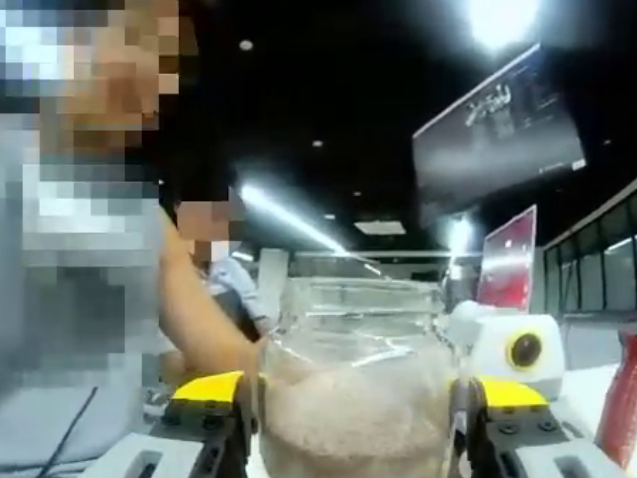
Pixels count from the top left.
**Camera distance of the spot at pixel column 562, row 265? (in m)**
3.76 metres

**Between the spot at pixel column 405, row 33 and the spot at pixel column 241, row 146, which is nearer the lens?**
the spot at pixel column 405, row 33

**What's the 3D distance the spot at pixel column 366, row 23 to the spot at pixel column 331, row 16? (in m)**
0.24 metres

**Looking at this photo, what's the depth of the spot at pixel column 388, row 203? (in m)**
4.20 metres

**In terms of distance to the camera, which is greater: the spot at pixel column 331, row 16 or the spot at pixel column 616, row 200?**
the spot at pixel column 616, row 200

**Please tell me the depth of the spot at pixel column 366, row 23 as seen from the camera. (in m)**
1.58 metres

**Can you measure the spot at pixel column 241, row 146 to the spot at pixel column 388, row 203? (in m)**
2.18 metres

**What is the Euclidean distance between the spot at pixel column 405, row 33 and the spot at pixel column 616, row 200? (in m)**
3.78 metres

